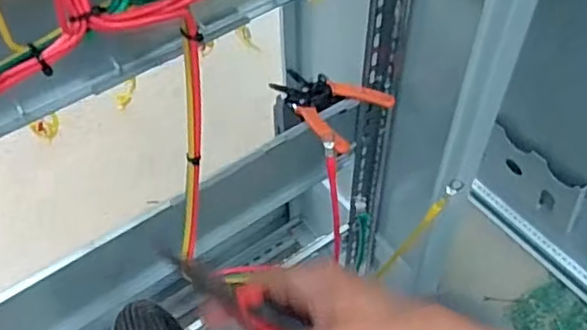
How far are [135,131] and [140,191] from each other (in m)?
0.143

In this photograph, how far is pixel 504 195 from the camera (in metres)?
1.256

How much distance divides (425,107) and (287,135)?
18.7 centimetres

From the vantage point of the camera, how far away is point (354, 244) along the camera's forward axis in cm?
107.0

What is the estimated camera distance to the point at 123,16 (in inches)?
16.69

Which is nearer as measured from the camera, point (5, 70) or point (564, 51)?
point (5, 70)

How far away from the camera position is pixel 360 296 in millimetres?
322

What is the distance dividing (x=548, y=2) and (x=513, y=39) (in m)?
0.480

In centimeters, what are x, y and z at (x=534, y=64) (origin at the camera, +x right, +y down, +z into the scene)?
(41.4, -17.4, 103.7)

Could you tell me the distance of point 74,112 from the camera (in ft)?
4.578

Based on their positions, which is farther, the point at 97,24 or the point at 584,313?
the point at 584,313

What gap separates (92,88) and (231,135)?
0.869 meters

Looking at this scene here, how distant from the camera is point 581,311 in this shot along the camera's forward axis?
47.22 inches

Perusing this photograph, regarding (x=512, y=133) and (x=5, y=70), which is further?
(x=512, y=133)

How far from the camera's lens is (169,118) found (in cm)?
141.4

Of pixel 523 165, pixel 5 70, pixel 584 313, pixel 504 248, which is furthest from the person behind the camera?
pixel 504 248

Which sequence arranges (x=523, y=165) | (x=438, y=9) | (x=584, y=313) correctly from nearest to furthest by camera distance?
(x=438, y=9) < (x=523, y=165) < (x=584, y=313)

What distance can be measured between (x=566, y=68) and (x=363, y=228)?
42.0 centimetres

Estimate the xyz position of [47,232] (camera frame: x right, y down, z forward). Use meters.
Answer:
(-0.561, 0.153, 1.387)

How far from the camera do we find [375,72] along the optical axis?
769 mm

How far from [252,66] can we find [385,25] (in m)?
0.615

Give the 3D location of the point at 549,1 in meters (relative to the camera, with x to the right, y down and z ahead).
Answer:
(0.413, -0.265, 0.969)

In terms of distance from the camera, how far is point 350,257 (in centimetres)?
108.6
